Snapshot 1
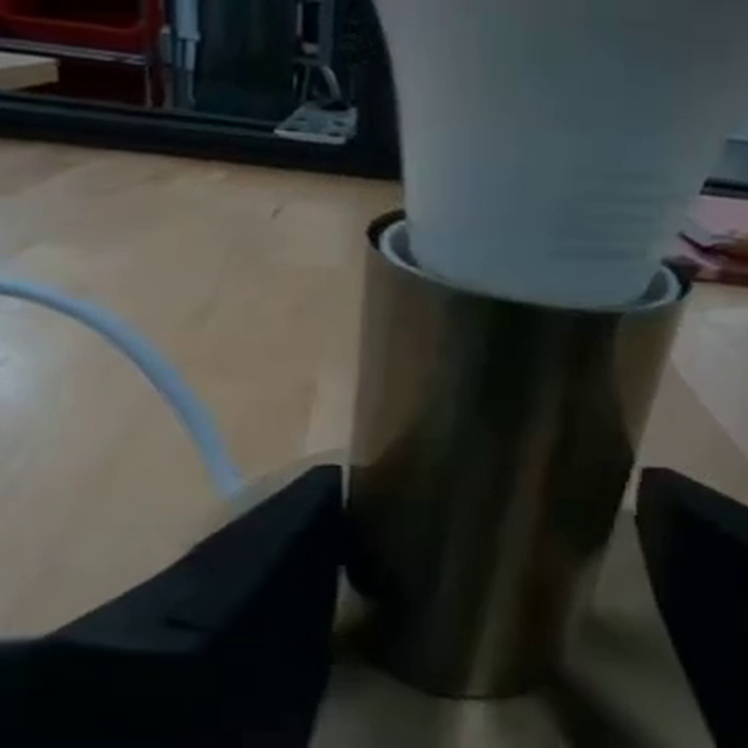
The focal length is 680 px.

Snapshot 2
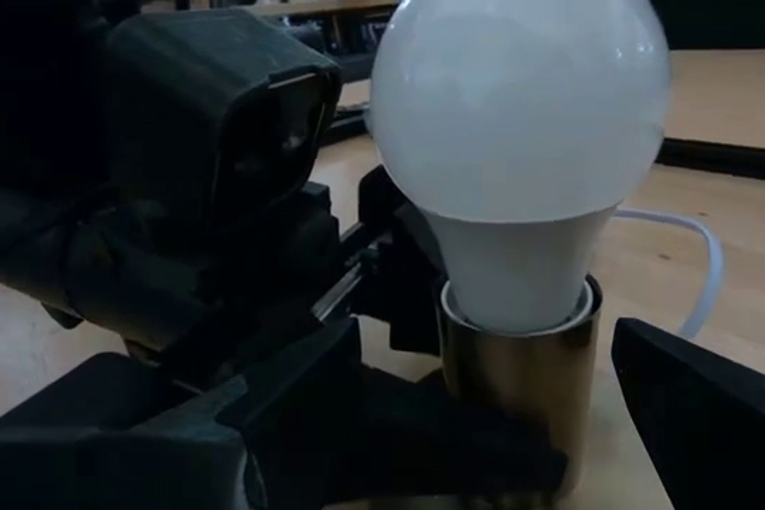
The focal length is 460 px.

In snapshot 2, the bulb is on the right.
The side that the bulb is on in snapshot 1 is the right.
